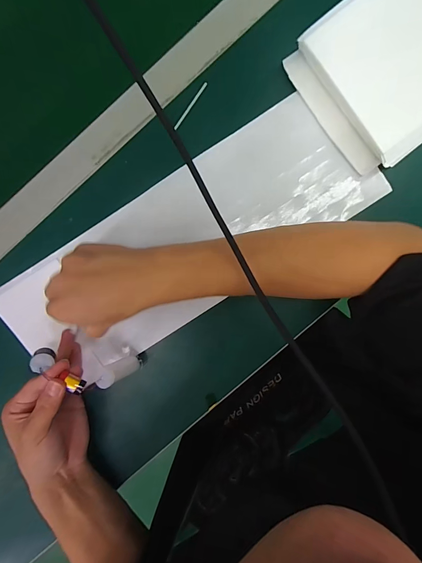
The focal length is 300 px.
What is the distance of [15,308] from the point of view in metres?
0.352

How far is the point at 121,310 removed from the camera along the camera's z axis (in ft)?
0.873

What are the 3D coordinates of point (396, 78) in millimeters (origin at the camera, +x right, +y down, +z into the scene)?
(186, -204, 304)

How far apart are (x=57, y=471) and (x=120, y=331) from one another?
151 millimetres

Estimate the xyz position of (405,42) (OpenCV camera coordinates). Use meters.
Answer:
(0.198, -0.244, 0.308)

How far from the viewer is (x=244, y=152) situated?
33.0cm

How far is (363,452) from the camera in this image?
176mm

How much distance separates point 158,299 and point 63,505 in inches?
9.59

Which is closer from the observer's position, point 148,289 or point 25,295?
point 148,289

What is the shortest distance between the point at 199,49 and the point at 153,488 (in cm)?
51.7

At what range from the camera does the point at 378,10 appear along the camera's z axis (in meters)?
0.304

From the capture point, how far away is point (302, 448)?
9.27 inches

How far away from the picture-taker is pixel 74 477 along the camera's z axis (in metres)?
0.321

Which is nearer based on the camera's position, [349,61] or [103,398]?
[349,61]

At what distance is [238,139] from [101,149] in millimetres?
154

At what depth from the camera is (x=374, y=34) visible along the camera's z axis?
306 millimetres

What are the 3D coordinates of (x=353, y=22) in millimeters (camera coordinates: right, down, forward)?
(142, -257, 301)

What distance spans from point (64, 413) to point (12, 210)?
24.2 cm

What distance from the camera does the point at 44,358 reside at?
304 mm

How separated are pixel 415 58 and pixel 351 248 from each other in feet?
0.726

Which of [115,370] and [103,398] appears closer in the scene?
[115,370]
